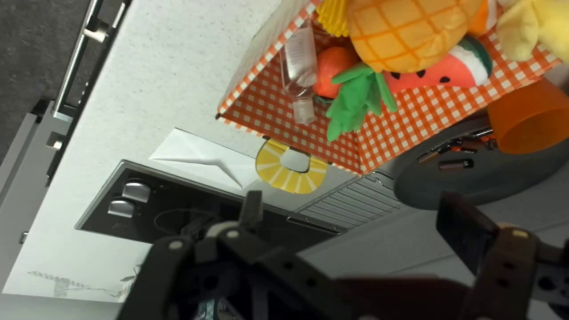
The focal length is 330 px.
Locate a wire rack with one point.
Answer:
(346,196)

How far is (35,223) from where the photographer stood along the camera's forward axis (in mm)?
630

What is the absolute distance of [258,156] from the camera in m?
0.465

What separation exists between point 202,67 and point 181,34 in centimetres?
4.1

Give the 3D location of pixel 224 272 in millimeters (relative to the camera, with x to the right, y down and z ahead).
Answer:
(-21, 39, 114)

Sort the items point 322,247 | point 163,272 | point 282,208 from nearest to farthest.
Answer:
point 163,272 → point 282,208 → point 322,247

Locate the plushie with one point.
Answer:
(409, 33)

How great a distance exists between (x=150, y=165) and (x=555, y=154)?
58.1 centimetres

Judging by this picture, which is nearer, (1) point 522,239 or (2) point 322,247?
(1) point 522,239

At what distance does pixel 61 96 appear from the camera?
0.754m

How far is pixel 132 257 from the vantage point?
0.802 metres

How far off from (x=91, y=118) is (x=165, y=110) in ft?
0.308

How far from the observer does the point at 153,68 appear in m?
0.340

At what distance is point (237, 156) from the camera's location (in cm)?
47.2

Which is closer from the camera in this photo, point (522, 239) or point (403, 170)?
point (522, 239)

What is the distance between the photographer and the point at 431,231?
0.608m

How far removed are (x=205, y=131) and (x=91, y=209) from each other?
314 millimetres

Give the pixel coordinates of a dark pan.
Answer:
(444, 186)

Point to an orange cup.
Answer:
(531,116)

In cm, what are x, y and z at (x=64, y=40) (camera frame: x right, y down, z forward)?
(-89.5, -48.6, 132.1)

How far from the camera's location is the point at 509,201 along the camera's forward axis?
0.548 metres

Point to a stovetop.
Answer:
(191, 213)
